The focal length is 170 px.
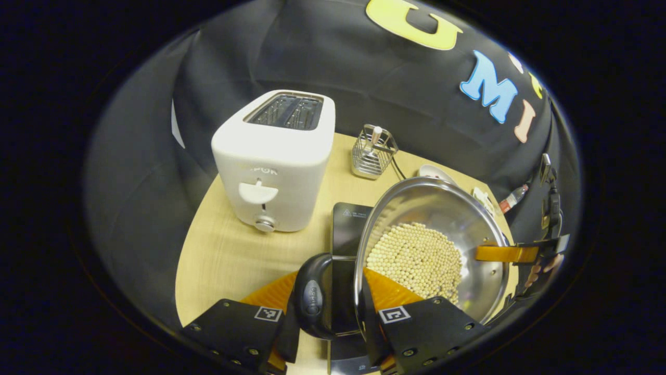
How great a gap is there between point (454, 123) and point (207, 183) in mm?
1067

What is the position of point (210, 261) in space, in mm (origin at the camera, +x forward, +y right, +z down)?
(179, -184, 119)

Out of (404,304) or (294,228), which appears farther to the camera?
(294,228)

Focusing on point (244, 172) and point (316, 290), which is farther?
point (244, 172)

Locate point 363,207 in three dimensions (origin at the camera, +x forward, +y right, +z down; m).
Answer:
(0.270, 0.052, 0.029)

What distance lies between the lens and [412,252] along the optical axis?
0.20 metres

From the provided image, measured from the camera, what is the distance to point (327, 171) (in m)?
0.38

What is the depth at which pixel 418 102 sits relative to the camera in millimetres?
414

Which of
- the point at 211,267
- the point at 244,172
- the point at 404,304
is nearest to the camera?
the point at 404,304

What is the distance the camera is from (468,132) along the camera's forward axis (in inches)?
18.98

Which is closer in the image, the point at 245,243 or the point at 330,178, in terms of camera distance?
the point at 245,243

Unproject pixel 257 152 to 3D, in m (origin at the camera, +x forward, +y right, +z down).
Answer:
(0.122, -0.061, -0.036)

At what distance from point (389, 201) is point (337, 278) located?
0.11m

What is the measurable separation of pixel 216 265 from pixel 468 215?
1.325ft

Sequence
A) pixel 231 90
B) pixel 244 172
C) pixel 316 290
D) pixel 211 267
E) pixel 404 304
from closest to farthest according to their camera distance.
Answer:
pixel 404 304, pixel 316 290, pixel 244 172, pixel 211 267, pixel 231 90

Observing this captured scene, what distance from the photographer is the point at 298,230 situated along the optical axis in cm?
26.2

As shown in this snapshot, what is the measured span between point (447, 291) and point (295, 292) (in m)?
0.23

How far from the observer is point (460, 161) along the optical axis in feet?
2.02

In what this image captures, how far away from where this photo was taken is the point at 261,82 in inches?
13.61

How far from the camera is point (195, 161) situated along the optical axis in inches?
21.30

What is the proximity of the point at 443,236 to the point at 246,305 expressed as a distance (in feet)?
0.93

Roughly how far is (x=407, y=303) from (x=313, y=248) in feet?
0.64

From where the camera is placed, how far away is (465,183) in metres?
0.58
